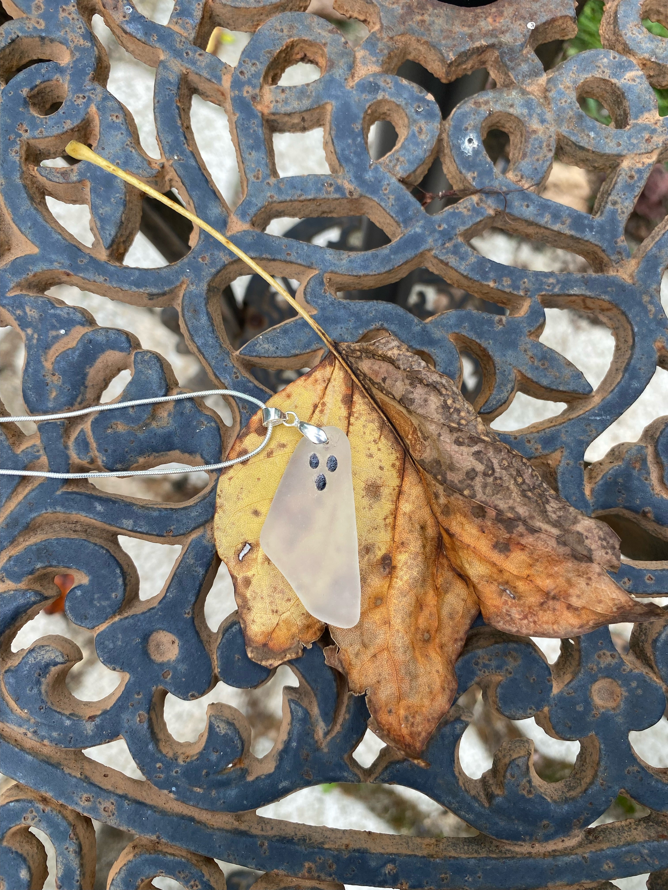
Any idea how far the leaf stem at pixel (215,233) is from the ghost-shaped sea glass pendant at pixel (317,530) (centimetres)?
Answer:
I get 5.9cm.
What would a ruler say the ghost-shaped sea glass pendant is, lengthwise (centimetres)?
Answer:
About 3.2cm.
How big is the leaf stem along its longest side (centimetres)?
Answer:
About 8.1cm, I think.
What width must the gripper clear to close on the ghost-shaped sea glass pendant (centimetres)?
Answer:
1.7cm
